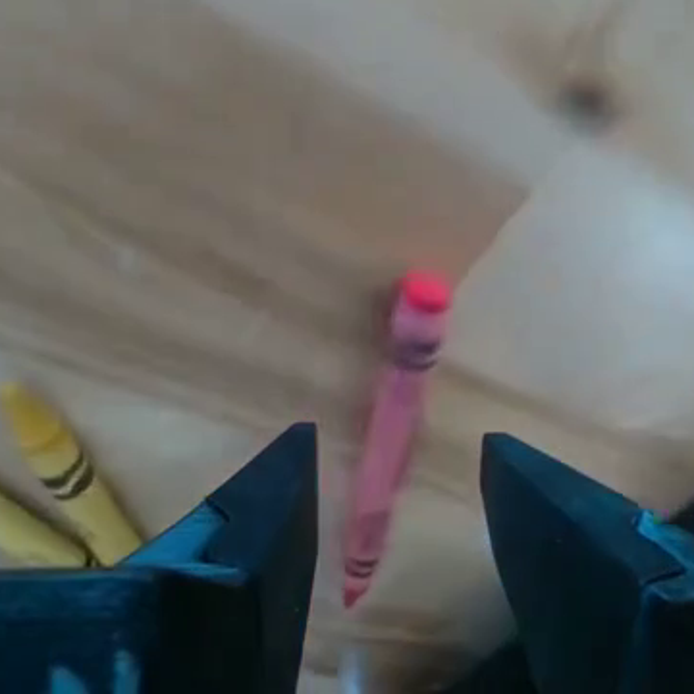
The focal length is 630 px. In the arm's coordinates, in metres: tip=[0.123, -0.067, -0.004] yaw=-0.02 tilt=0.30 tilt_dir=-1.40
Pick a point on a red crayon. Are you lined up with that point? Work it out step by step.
Red crayon: at (394, 444)
Spot straight below the gripper: (413, 422)
Error right in the picture ≈ -0.003 m
Error up in the picture ≈ -0.006 m
Picture right, in the arm's axes = (cos(yaw), sin(yaw)) = (cos(-0.02), sin(-0.02)) = (1.000, -0.020)
Picture up, in the arm's axes = (-sin(yaw), cos(yaw)) = (0.020, 1.000)
Move = error right × picture right + error up × picture up = -0.003 × (1.000, -0.020) + (-0.006) × (0.020, 1.000) = (-0.003, -0.006) m
New position = tip + move = (0.123, -0.067) + (-0.003, -0.006) = (0.120, -0.073) m
Length of the move = √((-0.003)² + (-0.006)²) = 0.007 m
Lined up (within 0.02 m)? 0.007 < 0.02, so yes
